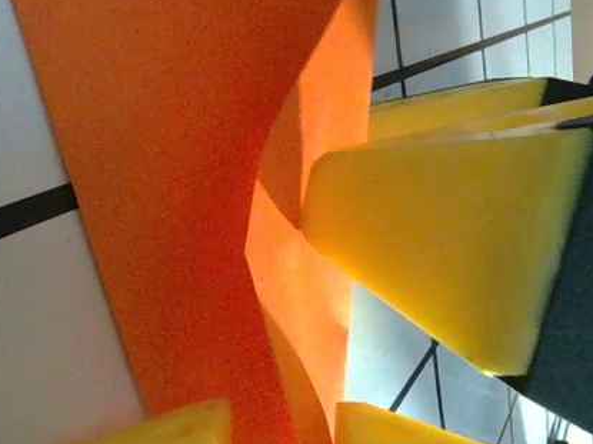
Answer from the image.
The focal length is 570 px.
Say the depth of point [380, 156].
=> 8.2 centimeters
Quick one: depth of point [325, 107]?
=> 10.3 centimeters
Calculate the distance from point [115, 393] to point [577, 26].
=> 56.9 centimeters
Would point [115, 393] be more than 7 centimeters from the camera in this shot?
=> yes
